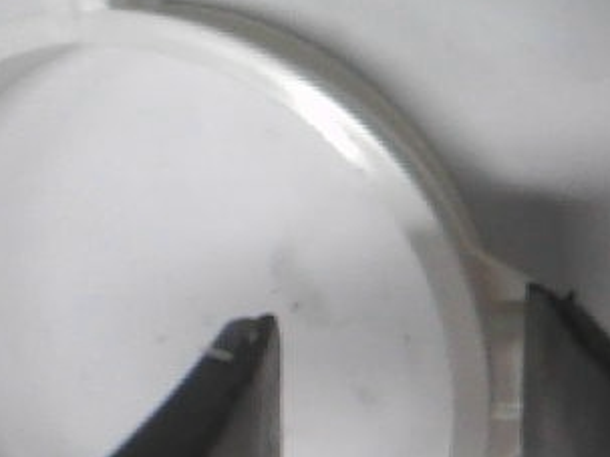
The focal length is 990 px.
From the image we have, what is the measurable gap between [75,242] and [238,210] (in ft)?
0.107

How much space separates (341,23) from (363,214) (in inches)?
1.31

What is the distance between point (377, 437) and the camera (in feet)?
0.599

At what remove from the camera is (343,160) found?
0.171 metres

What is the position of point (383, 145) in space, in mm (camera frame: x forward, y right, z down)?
(153, 12, -13)

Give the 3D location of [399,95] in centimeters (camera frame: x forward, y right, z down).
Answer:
(16.5, 1.6, -2.2)

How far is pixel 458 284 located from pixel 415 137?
0.027m

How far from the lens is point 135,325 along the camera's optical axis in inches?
7.51

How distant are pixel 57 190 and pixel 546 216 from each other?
0.089 m

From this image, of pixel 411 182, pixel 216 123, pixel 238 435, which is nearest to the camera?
pixel 238 435

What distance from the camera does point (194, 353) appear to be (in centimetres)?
18.9

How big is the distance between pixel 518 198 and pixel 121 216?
0.072 m

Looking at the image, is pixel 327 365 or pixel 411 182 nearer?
pixel 411 182

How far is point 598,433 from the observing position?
8.6 cm

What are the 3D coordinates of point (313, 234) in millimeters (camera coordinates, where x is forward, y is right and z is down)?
(176, 1, 1)

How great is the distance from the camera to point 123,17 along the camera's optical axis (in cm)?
15.6

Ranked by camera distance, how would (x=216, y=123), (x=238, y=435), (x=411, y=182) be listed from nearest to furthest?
(x=238, y=435)
(x=411, y=182)
(x=216, y=123)

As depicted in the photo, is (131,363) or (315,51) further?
(131,363)

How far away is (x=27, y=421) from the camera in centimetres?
20.2

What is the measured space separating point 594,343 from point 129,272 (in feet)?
0.351

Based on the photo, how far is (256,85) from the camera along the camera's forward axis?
0.154 m

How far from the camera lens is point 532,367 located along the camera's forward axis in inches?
4.38
